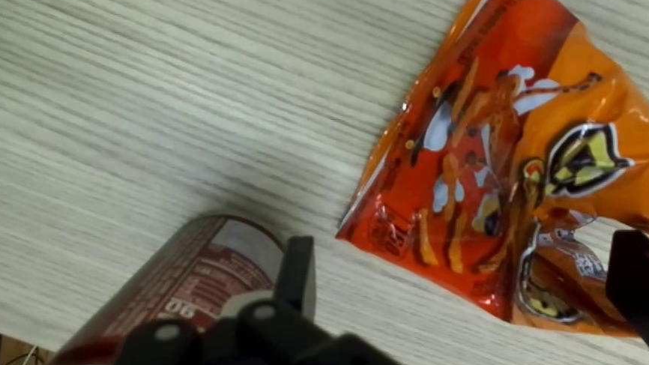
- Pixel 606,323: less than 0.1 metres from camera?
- No.
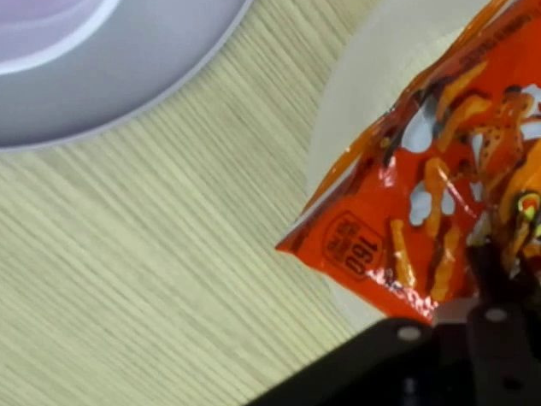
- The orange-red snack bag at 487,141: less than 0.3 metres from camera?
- Yes.
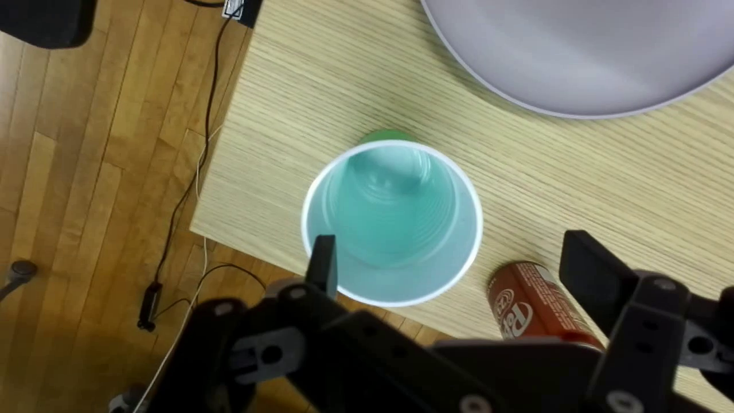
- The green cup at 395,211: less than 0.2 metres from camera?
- No.
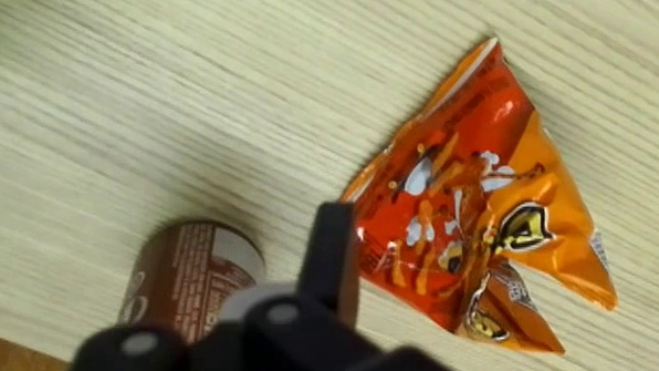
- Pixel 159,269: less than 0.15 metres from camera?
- No.
